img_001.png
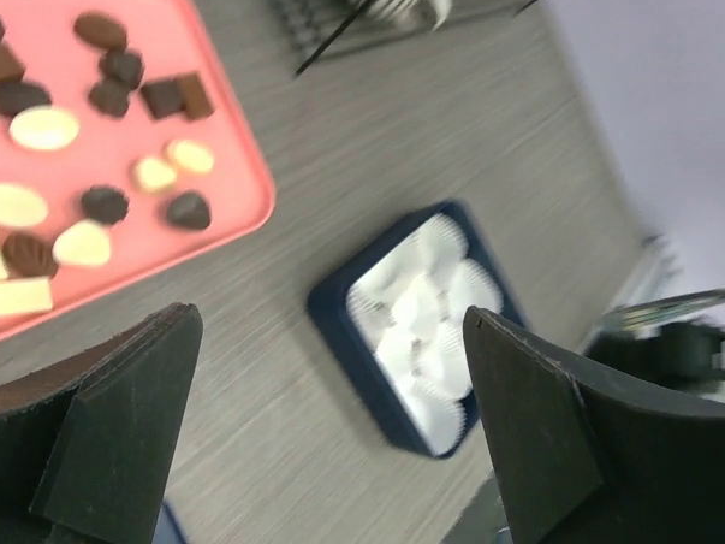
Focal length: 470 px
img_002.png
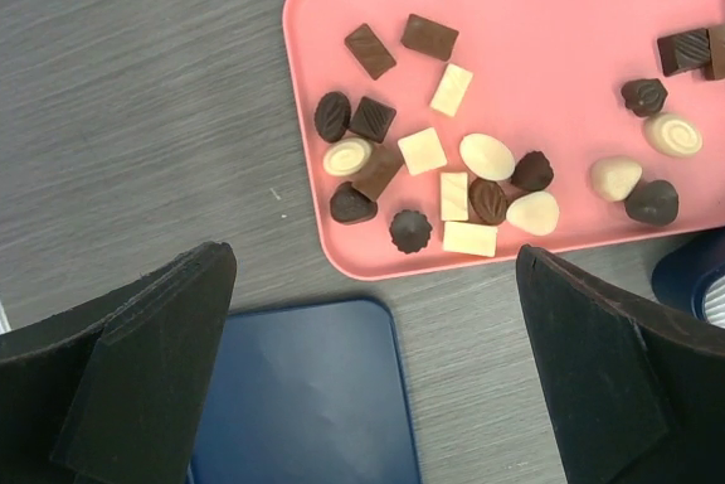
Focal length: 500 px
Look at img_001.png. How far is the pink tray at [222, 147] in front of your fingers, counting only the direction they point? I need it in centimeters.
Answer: 24.1 centimetres
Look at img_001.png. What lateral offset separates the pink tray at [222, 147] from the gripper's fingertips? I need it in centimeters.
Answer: Left: 9.3 centimetres
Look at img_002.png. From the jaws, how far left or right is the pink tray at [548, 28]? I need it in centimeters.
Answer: Right: 11.9 centimetres
